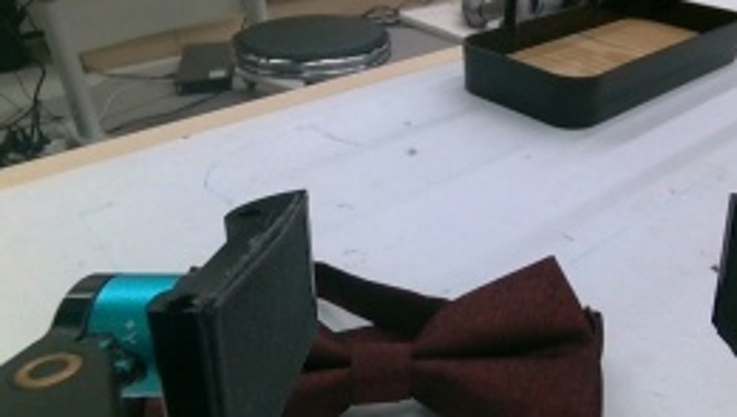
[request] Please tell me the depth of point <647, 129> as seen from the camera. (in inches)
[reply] It's about 12.7 inches away.
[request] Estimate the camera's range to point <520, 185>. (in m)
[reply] The camera is 0.279 meters from point <520, 185>.
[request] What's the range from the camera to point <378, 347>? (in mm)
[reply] 165 millimeters from the camera.
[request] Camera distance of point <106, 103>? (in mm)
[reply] Point <106, 103> sits about 2121 millimeters away.
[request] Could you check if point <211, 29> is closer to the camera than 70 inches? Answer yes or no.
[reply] No.
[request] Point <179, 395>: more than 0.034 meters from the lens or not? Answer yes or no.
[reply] Yes.
